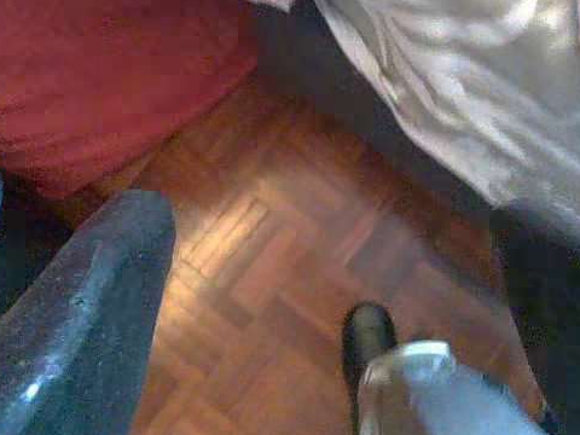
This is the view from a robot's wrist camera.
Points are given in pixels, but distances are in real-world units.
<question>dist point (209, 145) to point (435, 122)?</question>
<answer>About 352 mm</answer>
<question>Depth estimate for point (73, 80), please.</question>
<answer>About 458 mm</answer>
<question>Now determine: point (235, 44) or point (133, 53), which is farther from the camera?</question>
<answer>Point (235, 44)</answer>
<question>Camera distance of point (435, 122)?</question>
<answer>About 405 mm</answer>
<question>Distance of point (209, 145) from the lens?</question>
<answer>About 669 mm</answer>
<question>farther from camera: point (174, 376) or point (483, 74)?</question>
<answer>Point (174, 376)</answer>
